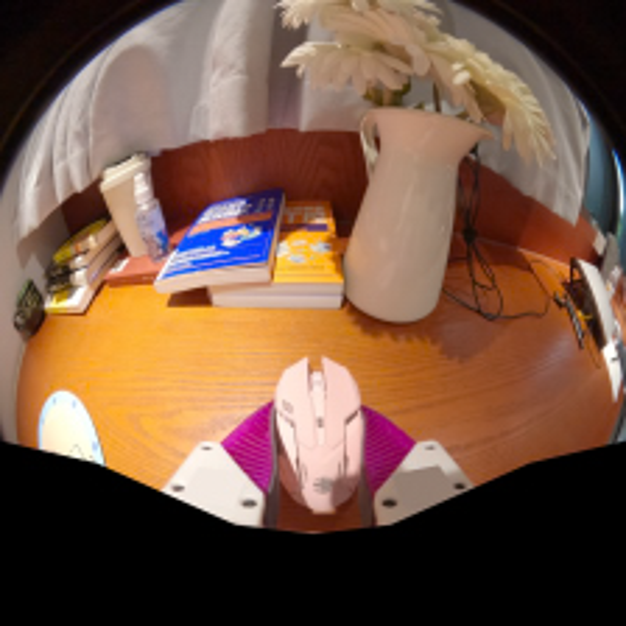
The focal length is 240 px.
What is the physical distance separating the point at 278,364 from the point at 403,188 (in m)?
0.196

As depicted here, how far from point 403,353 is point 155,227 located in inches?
13.51

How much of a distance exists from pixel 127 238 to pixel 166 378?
0.247m

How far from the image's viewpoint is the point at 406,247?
206 millimetres

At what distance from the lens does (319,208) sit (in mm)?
364

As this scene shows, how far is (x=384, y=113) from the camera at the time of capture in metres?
0.132

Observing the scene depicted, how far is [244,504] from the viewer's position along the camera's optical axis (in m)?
0.061

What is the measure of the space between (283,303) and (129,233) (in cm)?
27.3

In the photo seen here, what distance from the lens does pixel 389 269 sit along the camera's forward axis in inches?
8.82

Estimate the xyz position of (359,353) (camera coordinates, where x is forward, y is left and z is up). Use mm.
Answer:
(237, -45, -41)

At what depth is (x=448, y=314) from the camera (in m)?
0.274

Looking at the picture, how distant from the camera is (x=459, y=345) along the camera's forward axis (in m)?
0.242

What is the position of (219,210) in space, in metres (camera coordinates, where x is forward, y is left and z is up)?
(0.343, 0.149, 0.160)

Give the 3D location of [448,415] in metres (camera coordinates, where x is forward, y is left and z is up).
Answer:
(0.189, -0.127, -0.096)

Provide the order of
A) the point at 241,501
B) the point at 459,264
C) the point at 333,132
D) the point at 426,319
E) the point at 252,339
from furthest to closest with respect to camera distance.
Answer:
the point at 459,264 → the point at 333,132 → the point at 426,319 → the point at 252,339 → the point at 241,501

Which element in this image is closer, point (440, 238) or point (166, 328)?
point (440, 238)

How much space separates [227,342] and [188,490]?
19.0 centimetres

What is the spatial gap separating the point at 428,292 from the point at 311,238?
157 millimetres

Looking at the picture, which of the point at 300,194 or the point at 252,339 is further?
the point at 300,194

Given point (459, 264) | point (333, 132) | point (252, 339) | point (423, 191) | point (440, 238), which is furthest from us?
point (459, 264)

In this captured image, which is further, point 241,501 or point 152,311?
point 152,311

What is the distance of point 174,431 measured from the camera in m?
0.173

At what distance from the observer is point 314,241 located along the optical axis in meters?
0.298
